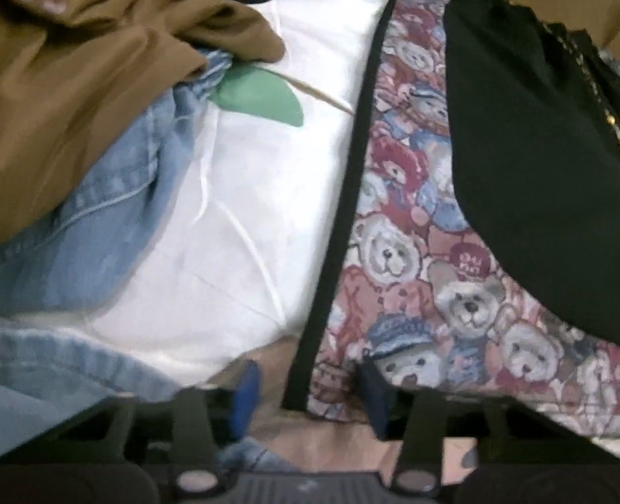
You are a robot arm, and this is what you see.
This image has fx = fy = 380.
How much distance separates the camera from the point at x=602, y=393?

~7.0 inches.

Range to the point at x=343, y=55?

~9.7 inches.

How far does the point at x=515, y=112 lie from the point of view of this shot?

~10.5 inches.

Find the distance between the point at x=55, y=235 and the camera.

~4.9 inches.

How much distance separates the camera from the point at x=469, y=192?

~8.6 inches.

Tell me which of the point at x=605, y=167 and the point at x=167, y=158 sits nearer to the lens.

The point at x=167, y=158.

